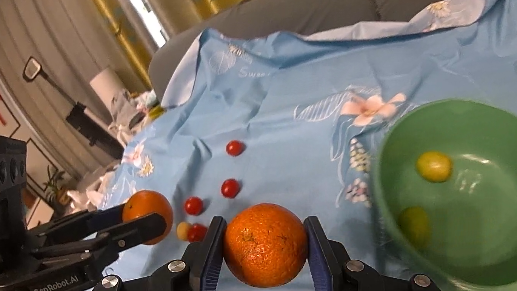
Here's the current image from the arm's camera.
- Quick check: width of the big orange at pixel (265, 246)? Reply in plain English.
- Maybe 3.8 cm.
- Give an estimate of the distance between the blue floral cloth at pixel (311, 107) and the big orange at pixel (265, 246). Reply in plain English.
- approx 30.0 cm
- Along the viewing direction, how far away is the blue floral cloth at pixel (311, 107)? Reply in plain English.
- About 35.7 cm from the camera.
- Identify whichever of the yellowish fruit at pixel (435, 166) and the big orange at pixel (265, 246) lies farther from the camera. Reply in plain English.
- The yellowish fruit is further.
